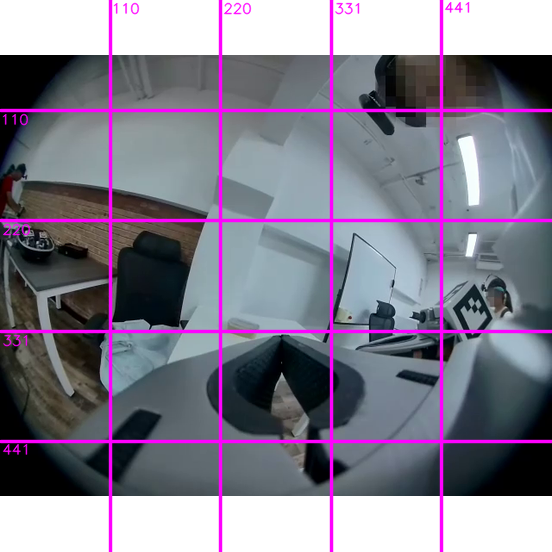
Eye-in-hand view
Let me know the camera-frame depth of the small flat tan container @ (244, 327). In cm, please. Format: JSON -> {"value_cm": 60.2}
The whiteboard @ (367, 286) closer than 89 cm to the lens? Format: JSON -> {"value": false}
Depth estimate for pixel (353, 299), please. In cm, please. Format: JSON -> {"value_cm": 118.9}
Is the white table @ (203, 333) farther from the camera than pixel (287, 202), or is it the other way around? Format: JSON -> {"value": "pixel (287, 202)"}
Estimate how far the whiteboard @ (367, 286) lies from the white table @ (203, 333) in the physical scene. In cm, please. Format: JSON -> {"value_cm": 153.9}
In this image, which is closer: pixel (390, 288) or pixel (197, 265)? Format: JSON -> {"value": "pixel (197, 265)"}
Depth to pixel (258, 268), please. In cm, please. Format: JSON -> {"value_cm": 113.6}
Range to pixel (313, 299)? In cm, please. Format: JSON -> {"value_cm": 137.5}
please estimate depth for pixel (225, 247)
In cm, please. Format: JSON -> {"value_cm": 85.8}
